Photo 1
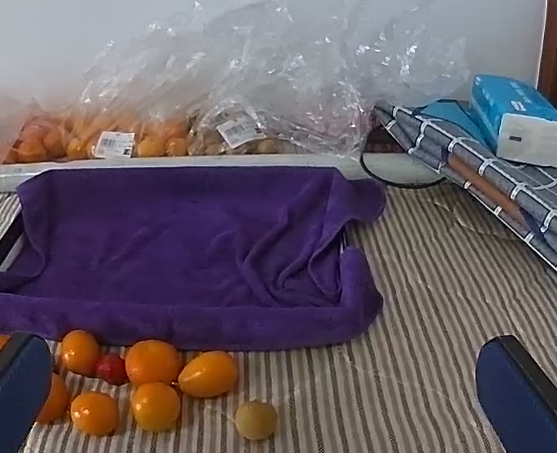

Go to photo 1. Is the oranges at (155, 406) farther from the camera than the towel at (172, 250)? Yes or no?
No

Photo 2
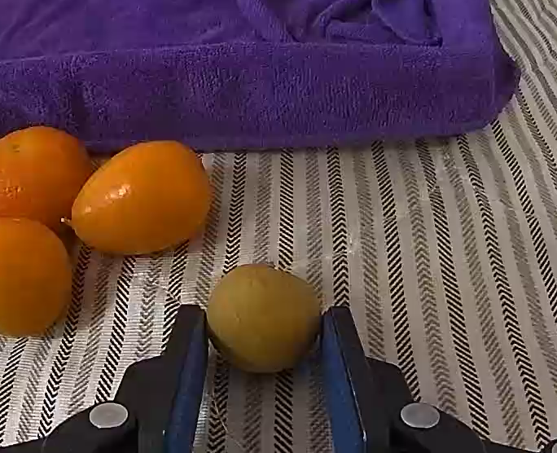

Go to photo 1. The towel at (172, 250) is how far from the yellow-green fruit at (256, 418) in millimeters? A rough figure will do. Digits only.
205

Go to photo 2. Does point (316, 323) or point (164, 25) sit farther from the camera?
point (164, 25)

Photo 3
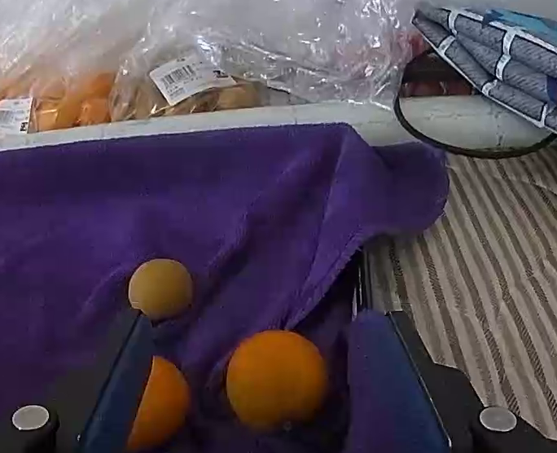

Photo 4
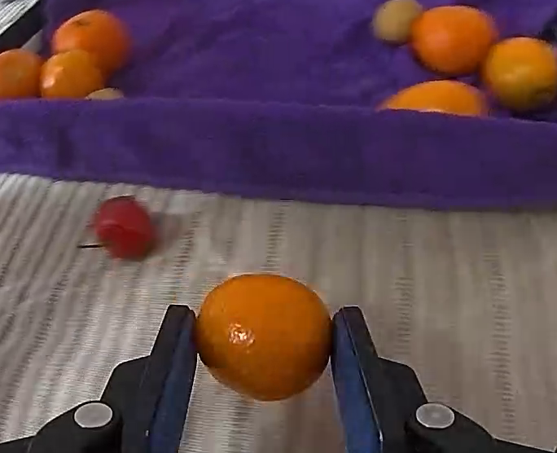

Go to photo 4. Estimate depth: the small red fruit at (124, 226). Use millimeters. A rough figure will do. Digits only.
176

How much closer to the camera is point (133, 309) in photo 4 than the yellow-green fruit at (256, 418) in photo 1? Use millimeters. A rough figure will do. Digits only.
141

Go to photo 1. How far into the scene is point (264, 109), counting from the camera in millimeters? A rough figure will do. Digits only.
575

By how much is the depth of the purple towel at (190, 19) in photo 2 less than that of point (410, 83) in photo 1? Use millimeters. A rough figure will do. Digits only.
230

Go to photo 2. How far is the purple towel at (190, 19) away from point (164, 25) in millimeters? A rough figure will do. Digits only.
13

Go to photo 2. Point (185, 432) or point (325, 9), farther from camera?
point (325, 9)

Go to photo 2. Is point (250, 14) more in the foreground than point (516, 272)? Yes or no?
No

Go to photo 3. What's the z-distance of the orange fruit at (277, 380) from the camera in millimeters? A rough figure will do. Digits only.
152

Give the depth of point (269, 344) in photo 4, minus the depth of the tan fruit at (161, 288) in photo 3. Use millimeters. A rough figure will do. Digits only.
-96

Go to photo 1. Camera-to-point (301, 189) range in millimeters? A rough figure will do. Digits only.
515

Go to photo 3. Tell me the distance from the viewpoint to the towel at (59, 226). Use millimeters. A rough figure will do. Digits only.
272

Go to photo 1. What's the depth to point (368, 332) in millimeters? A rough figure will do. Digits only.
392

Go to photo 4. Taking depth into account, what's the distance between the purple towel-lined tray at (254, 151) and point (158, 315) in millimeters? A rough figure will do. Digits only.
69

